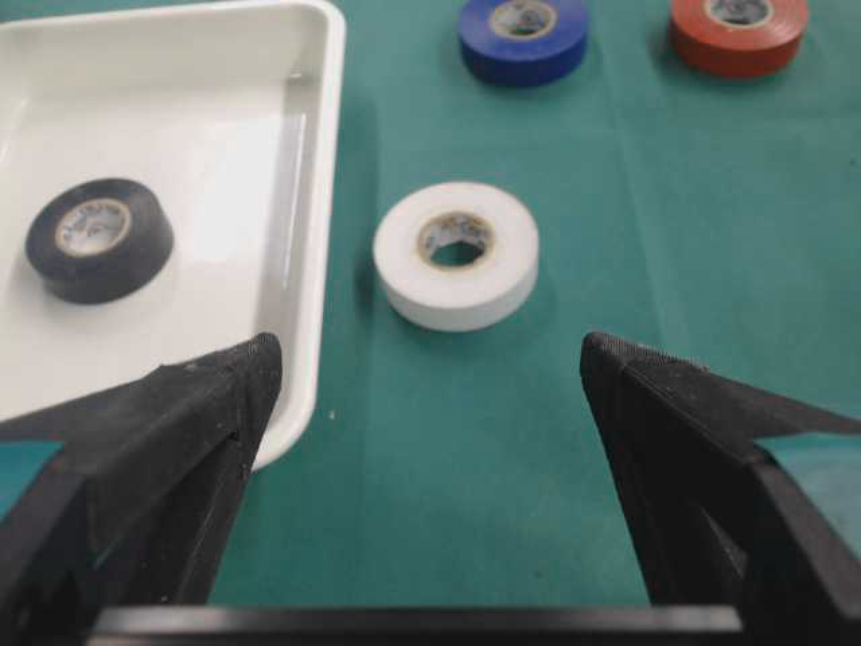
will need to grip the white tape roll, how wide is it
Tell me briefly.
74 mm, roughly.
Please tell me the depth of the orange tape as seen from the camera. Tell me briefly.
460 mm.
